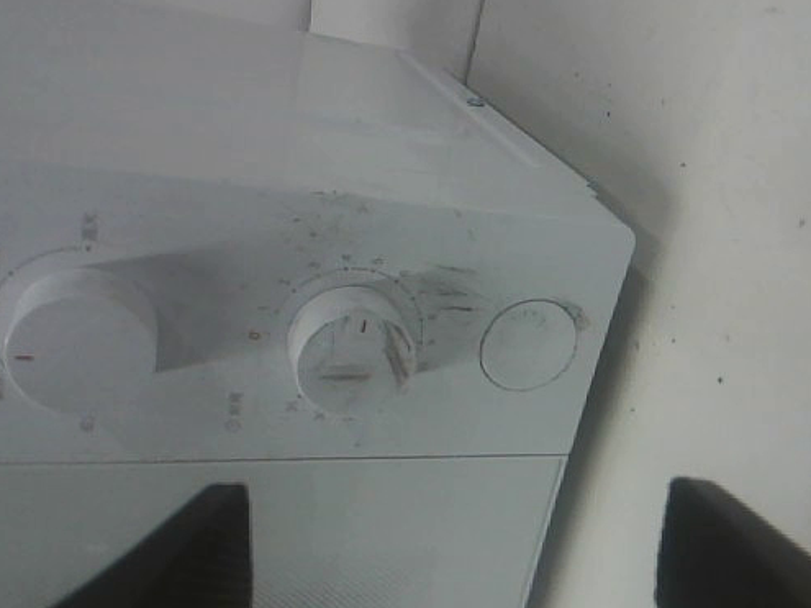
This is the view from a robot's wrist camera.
Projected onto the approach axis, the distance from the fingertips to the round button at pixel [528, 346] comes to 15.3 cm.
The along-axis distance from the fingertips to the round white knob at pixel [349, 343] works out to 12.0 cm.
From the hand's current position, the round button at pixel [528, 346] is to the right.
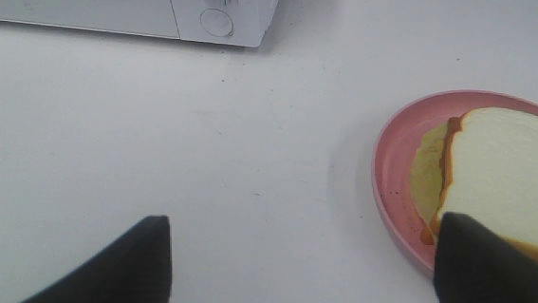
Projected onto the approach axis, the distance from the fingertips to the round pink plate at pixel [399, 139] comes to 30.3 cm.
The along-axis distance from the fingertips to the round button at pixel [215, 22] works out to 41.8 cm.
From the hand's current position, the round button at pixel [215, 22] is to the left.
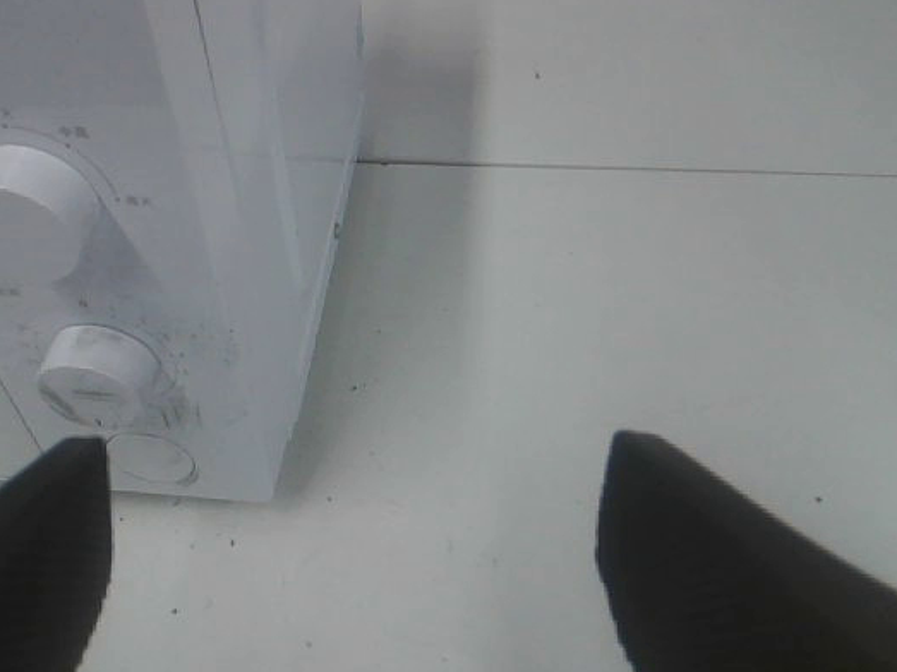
Projected onto the approach axis, the distance from the fingertips to the microwave at pixel [84, 102] comes to 11.9 cm.
The along-axis distance from the fingertips to the round button at pixel [153, 460] works out to 19.1 cm.
From the hand's current position, the microwave at pixel [84, 102] is to the left.
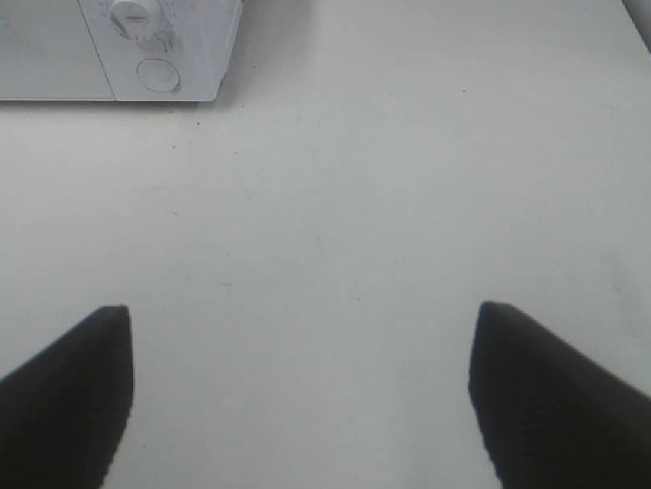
Projected onto the approach axis, the distance from the fingertips to the round white knob at pixel [138, 18] comes to 36.9 cm.
The along-axis distance from the fingertips to the microwave at pixel [35, 13] works out to 39.7 cm.
From the hand's current position, the round button at pixel [156, 73] is to the left.
